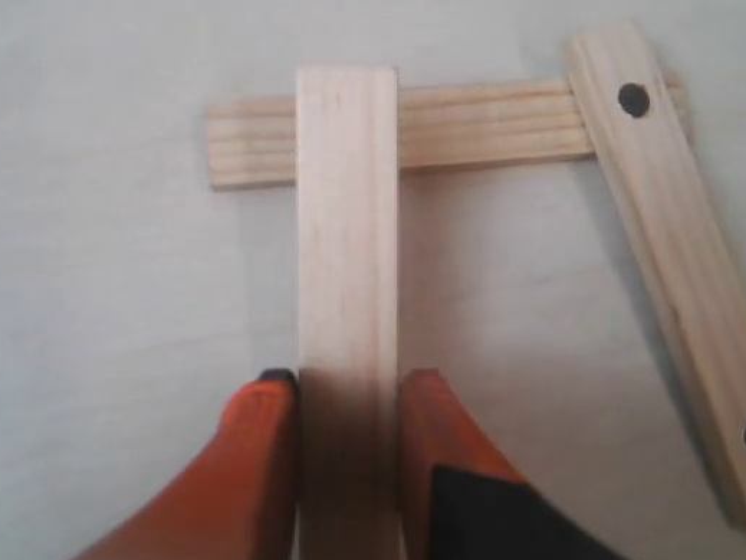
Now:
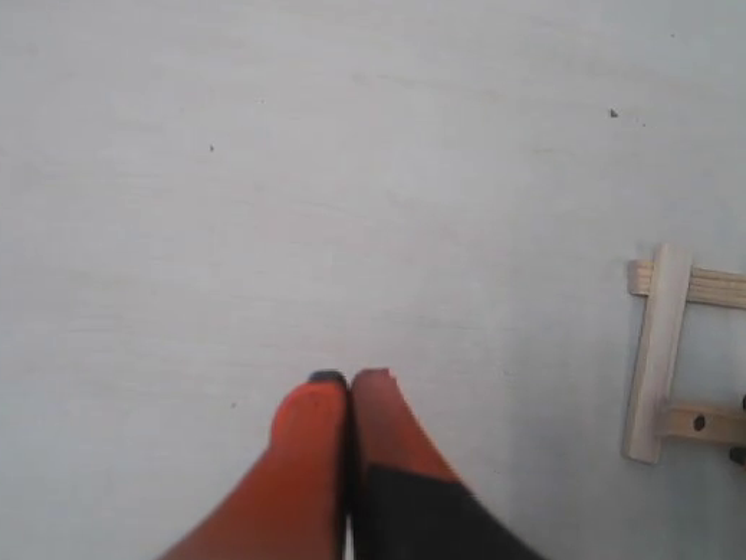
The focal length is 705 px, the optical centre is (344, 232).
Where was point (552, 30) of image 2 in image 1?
out of view
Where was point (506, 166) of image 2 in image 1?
out of view
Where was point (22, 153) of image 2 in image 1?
out of view
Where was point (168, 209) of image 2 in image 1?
out of view
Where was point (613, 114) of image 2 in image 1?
out of view
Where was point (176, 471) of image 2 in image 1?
out of view
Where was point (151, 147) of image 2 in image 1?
out of view
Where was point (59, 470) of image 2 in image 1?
out of view
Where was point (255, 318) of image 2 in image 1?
out of view
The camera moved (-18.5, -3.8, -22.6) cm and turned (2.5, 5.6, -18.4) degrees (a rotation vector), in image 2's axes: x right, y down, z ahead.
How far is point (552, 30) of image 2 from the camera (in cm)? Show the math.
In image 1: out of view, so can't triangulate
Depth by eye ≈ 38.9 cm
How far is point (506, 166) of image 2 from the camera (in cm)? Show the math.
In image 1: out of view, so can't triangulate
Depth by eye ≈ 36.1 cm
